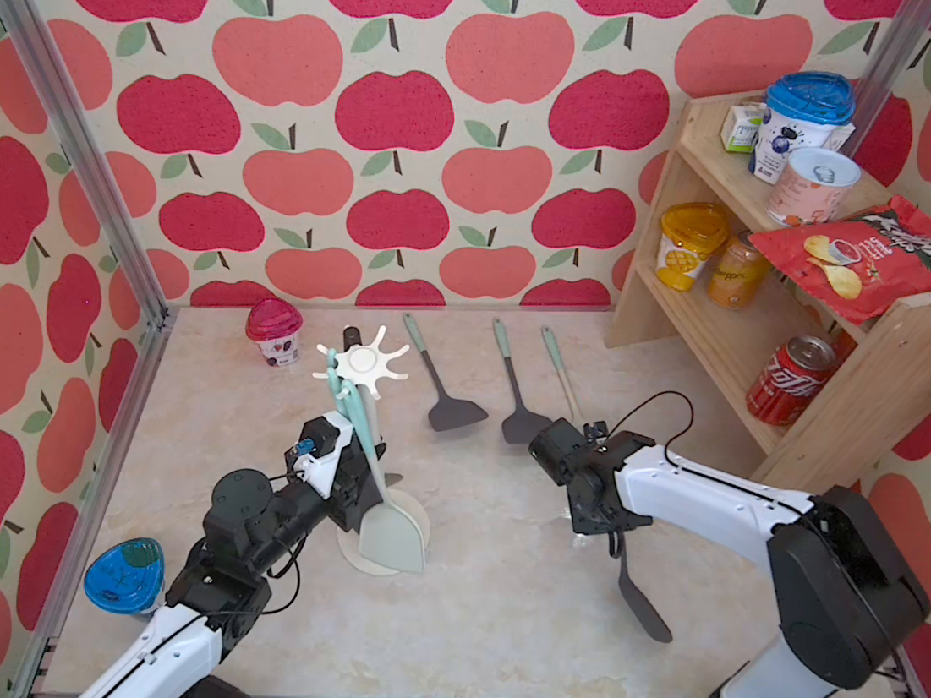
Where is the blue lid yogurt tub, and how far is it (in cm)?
(802, 111), 70.6 cm
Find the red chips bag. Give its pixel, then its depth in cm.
(854, 269), 63.4 cm
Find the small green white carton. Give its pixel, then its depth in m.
(743, 121), 0.795 m
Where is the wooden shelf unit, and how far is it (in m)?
(695, 286), 0.963 m
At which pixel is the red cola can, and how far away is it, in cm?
(786, 384), 73.9 cm
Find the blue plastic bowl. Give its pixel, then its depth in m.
(126, 576), 0.792 m
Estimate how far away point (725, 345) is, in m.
0.896
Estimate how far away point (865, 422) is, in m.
0.742
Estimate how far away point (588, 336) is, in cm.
119.8
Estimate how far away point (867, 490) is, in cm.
93.8
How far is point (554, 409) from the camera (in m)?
1.079
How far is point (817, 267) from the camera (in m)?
0.646
